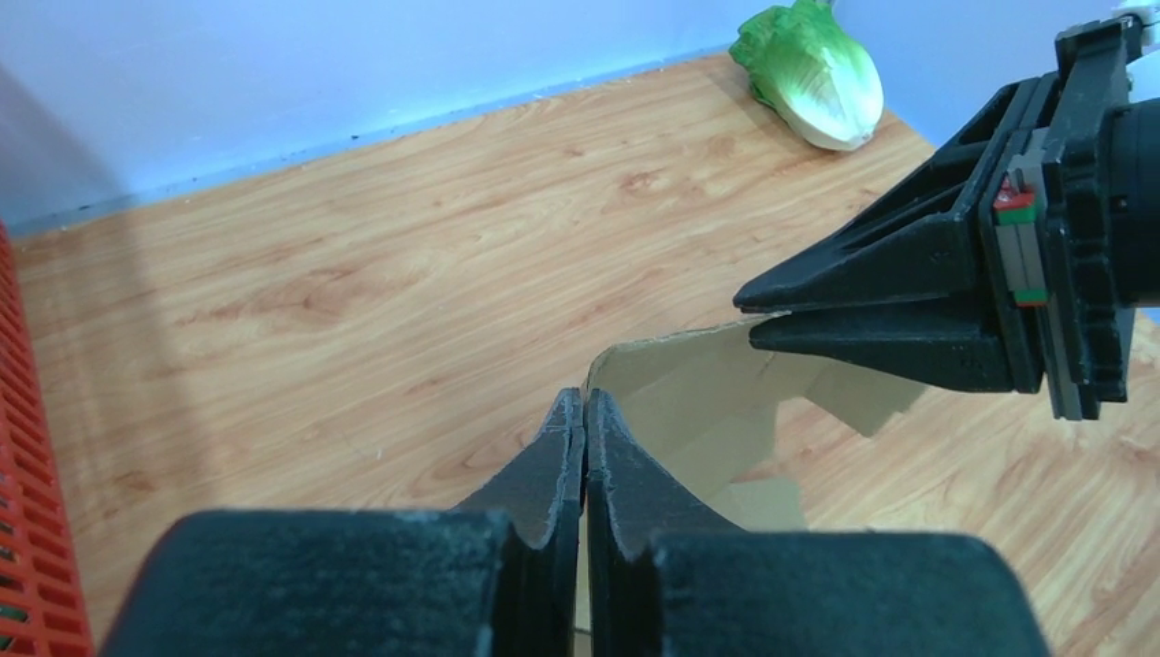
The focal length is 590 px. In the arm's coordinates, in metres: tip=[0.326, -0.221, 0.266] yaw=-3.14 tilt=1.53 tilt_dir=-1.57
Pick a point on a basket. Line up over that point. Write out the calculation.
Basket: pixel (41, 602)
Spot straight below the gripper: (541, 614)
Offset right in the picture: about -0.236 m
Offset up in the picture: about -0.014 m, after correcting for the viewing angle (in raw pixels, the point is above the landing spot)
Picture right, in the arm's axes = (cos(yaw), sin(yaw)) = (cos(-3.14), sin(-3.14)) = (-1.000, -0.002)
Picture up, in the arm's axes = (-sin(yaw), cos(yaw)) = (0.002, -1.000)
Move = offset right * picture right + offset up * picture up = -0.236 * (-1.000, -0.002) + (-0.014) * (0.002, -1.000) = (0.236, 0.014) m
New position = tip + move = (0.326, -0.221) + (0.236, 0.014) = (0.562, -0.207) m
Distance to move = sqrt(0.236^2 + 0.014^2) = 0.236 m
Lined up already (within 0.02 m)? 0.236 >= 0.02, so no
